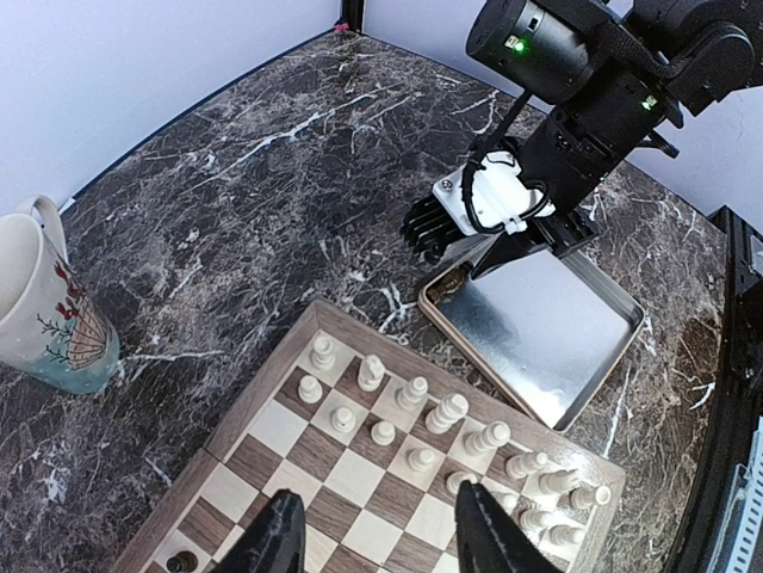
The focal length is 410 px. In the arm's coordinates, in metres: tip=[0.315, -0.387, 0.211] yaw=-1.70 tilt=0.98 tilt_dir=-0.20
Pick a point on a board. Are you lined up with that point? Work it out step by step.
Board: pixel (379, 516)
Spot straight below the gripper: (353, 513)
Gap right in the image ~ 0.017 m
Gap up in the image ~ -0.002 m
Image right, in the arm's axes = (cos(yaw), sin(yaw)) = (cos(-1.70), sin(-1.70)) = (-0.129, -0.992)
Image up, in the arm's axes = (-sin(yaw), cos(yaw)) = (0.992, -0.129)
Move = gap right * image right + gap up * image up = 0.017 * (-0.129, -0.992) + (-0.002) * (0.992, -0.129) = (-0.004, -0.017) m
Goal = tip + move = (0.315, -0.387) + (-0.004, -0.017) = (0.311, -0.404) m
Length of the move = sqrt((-0.004)**2 + (-0.017)**2) = 0.017 m
Lined up (within 0.02 m)? 0.017 < 0.02, so yes
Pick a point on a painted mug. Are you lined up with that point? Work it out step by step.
Painted mug: pixel (56, 337)
Spot straight below the gripper: (353, 513)
Gap right in the image ~ -0.198 m
Gap up in the image ~ 0.082 m
Image right, in the arm's axes = (cos(yaw), sin(yaw)) = (cos(-1.70), sin(-1.70)) = (-0.129, -0.992)
Image up, in the arm's axes = (-sin(yaw), cos(yaw)) = (0.992, -0.129)
Move = gap right * image right + gap up * image up = -0.198 * (-0.129, -0.992) + 0.082 * (0.992, -0.129) = (0.107, 0.186) m
Goal = tip + move = (0.315, -0.387) + (0.107, 0.186) = (0.422, -0.201) m
Length of the move = sqrt(0.107**2 + 0.186**2) = 0.215 m
Lined up (within 0.02 m)? 0.215 >= 0.02, so no
